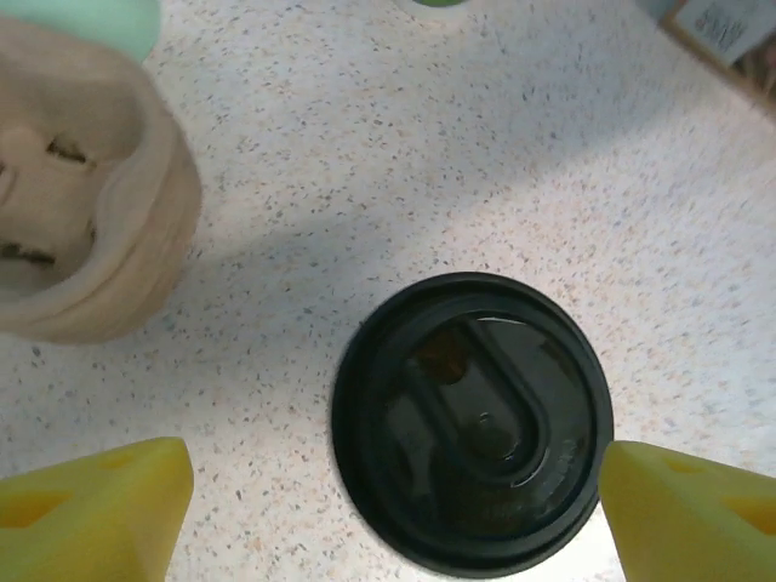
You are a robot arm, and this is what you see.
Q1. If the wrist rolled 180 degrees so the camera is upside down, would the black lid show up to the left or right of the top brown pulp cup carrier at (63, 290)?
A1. left

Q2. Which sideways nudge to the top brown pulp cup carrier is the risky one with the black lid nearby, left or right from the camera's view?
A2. right

